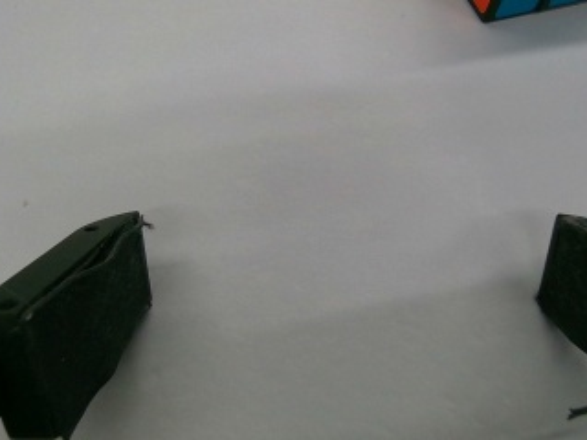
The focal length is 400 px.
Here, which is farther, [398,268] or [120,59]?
[120,59]

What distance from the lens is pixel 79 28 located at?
159 mm

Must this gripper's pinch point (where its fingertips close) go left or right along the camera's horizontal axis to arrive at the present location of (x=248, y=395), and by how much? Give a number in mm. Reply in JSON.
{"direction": "left", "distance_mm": 25}

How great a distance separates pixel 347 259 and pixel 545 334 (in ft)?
0.182

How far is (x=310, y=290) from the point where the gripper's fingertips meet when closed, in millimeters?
15

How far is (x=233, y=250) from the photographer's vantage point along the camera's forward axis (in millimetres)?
107

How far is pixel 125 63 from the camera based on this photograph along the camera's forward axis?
0.498ft

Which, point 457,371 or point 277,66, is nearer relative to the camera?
point 457,371

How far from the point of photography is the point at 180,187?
0.429 feet

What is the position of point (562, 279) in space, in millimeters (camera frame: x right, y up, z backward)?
(61, -14, -88)

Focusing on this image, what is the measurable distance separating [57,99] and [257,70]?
7.4 cm

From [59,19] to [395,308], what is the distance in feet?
0.556

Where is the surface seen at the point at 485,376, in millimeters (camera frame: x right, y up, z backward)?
(55, -45, -112)

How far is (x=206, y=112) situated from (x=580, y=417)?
0.138 m

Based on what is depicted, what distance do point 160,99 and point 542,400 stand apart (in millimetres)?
146

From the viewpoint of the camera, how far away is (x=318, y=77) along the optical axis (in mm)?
148

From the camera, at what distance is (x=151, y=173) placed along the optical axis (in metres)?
0.135

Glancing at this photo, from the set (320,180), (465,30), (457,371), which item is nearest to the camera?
(457,371)

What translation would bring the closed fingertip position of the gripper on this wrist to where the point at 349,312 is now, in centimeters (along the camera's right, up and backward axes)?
(0.4, -2.0, -0.5)

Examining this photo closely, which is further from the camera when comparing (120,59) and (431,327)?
(120,59)

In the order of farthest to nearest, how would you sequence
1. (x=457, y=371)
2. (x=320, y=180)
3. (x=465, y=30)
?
(x=465, y=30), (x=320, y=180), (x=457, y=371)

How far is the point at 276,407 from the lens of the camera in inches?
4.33

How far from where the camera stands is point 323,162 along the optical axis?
0.136 m

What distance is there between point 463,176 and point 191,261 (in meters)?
0.092

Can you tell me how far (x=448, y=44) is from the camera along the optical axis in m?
0.154

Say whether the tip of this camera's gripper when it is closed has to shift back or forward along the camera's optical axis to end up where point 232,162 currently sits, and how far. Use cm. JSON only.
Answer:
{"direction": "forward", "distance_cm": 2.3}

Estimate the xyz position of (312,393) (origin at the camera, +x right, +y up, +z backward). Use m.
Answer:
(0.005, -0.048, -0.111)
